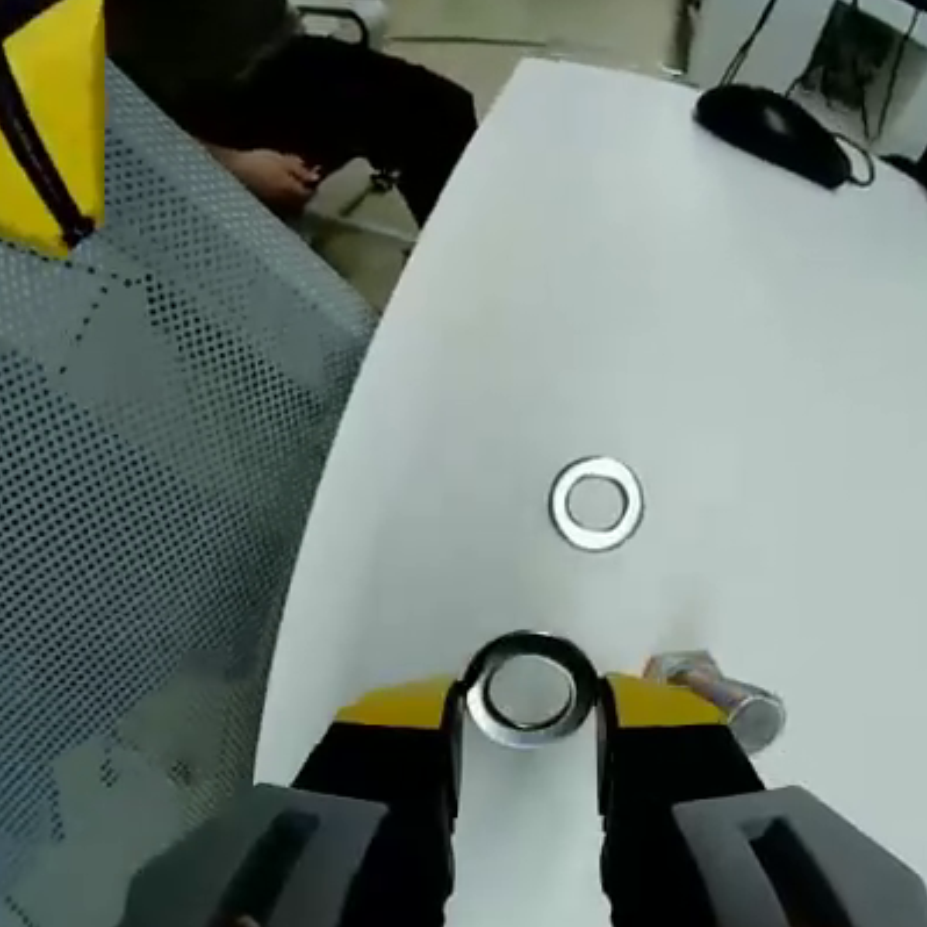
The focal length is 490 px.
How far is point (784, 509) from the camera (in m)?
0.185
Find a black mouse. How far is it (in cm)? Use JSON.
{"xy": [772, 131], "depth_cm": 23.1}
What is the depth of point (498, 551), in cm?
18.5
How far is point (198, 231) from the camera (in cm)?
13.3
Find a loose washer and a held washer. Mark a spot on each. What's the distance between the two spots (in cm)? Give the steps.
Loose washer: pixel (598, 500), depth ≈ 18.9 cm
Held washer: pixel (526, 686), depth ≈ 17.0 cm
Difference across the image ≈ 7.4 cm
Depth difference = 18.9 − 17.0 = 1.9 cm
Distance = √(difference across the image² + depth difference²) = √(7.4² + 1.9²) = 7.6 cm
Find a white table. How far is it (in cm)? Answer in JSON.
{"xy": [849, 372], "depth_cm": 20.2}
